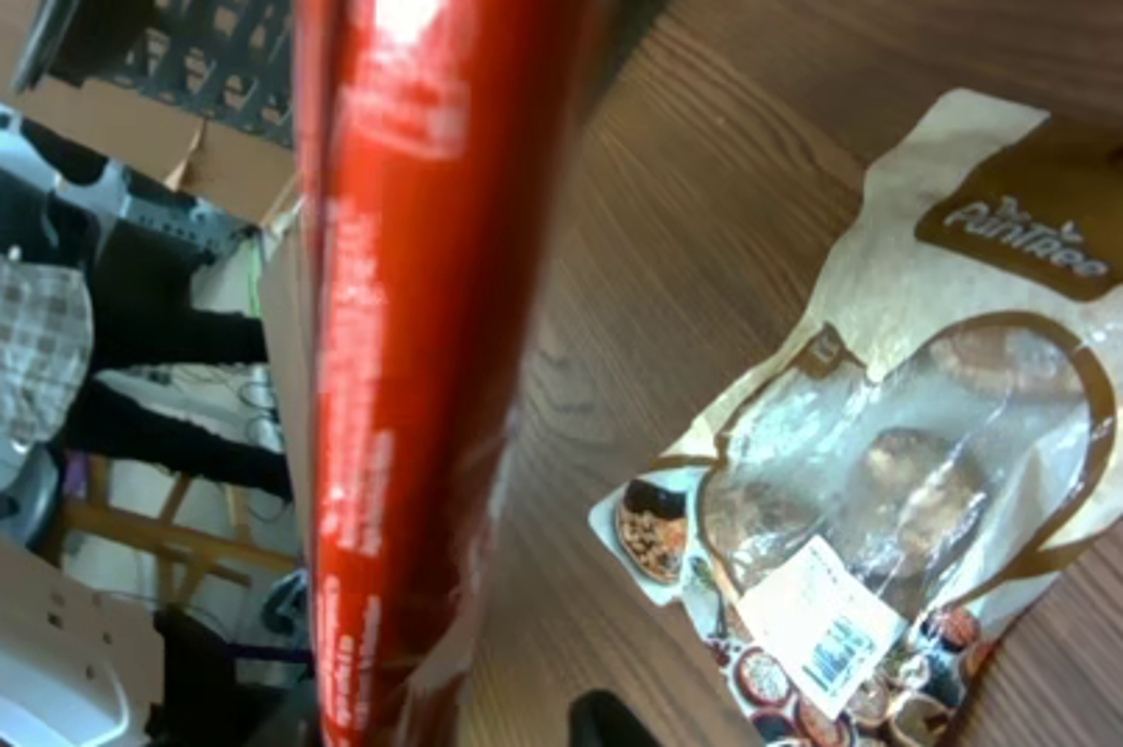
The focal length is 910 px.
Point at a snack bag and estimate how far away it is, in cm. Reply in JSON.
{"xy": [1088, 280], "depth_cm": 25.8}
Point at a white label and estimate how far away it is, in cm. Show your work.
Location: (826, 628)
Edge pixels: (772, 576), (867, 674)
Apparent span = √((867 - 772)² + (674 - 576)²) = 136 px
Actual span ≈ 4.3 cm
Distance = focal length × actual span / apparent span = 910 × 4.3 / 136 = 28.8 cm
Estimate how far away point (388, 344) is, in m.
0.056
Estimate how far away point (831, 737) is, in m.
0.280
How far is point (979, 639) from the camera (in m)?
0.264
